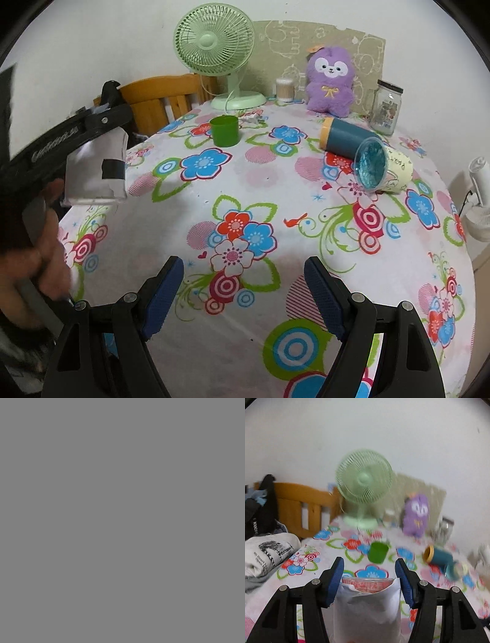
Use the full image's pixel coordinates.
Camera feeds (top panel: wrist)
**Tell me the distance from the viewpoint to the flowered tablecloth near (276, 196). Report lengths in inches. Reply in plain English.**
The range from the camera to the flowered tablecloth near (276, 196) is 9.2 in.

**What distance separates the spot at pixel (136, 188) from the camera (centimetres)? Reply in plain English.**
The estimated depth of the spot at pixel (136, 188) from the camera is 27.2 cm.

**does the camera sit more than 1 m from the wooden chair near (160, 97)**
no

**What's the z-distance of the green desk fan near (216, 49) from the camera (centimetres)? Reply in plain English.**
The green desk fan near (216, 49) appears at a camera distance of 32.3 cm.

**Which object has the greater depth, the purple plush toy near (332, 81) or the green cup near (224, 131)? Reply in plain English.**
From the camera's viewpoint, the farther of the purple plush toy near (332, 81) and the green cup near (224, 131) is the purple plush toy.

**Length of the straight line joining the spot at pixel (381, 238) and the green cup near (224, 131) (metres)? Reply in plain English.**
A straight line from the spot at pixel (381, 238) to the green cup near (224, 131) would be 0.289 m long.

